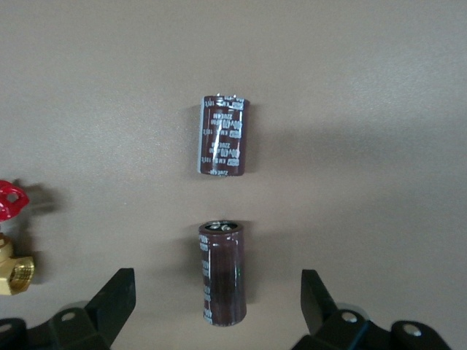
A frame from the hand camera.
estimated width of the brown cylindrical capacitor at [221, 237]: 1 in
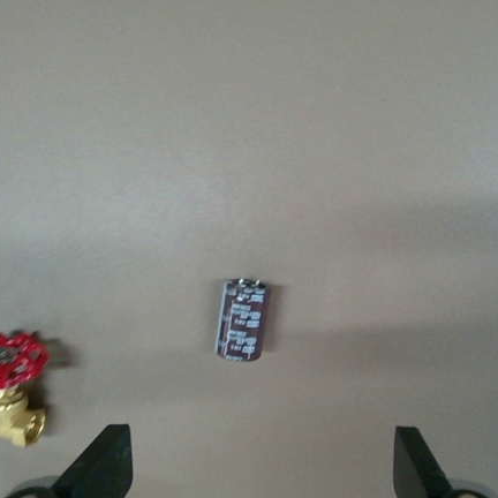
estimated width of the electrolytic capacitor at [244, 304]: 1 in
